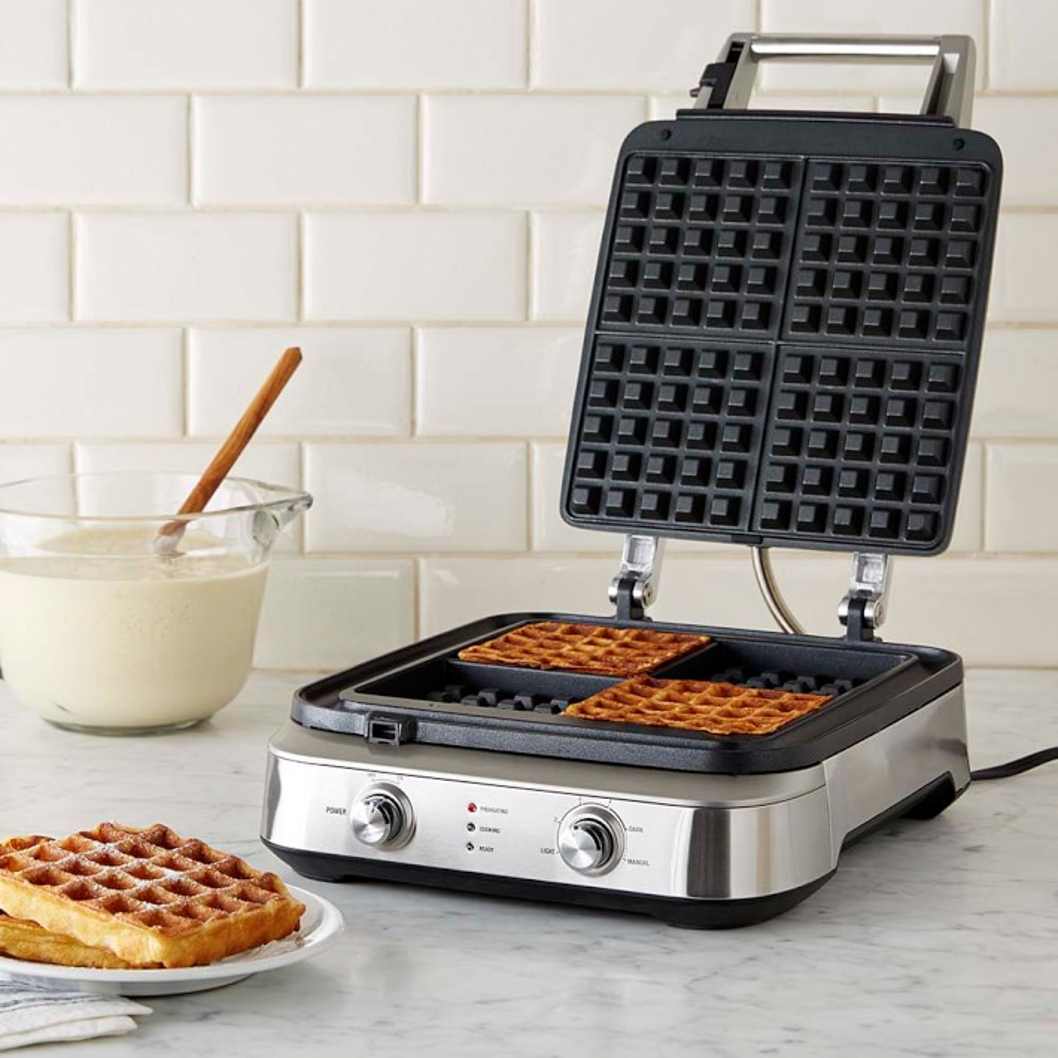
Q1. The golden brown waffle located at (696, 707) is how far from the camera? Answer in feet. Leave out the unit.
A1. 5.2

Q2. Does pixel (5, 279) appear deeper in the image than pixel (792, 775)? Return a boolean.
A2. True

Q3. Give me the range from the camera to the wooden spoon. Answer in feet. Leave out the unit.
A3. 6.4

